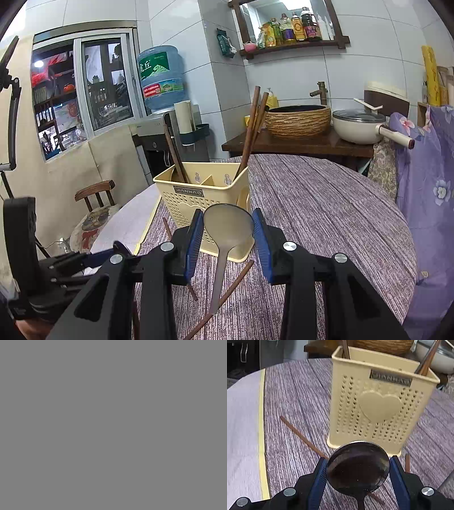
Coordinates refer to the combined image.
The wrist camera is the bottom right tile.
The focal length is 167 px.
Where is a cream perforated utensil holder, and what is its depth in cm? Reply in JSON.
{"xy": [380, 403], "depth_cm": 21.8}
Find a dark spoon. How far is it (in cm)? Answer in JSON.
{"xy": [358, 469], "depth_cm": 11.0}
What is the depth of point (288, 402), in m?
0.35
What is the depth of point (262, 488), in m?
0.19
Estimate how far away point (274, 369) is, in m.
0.48
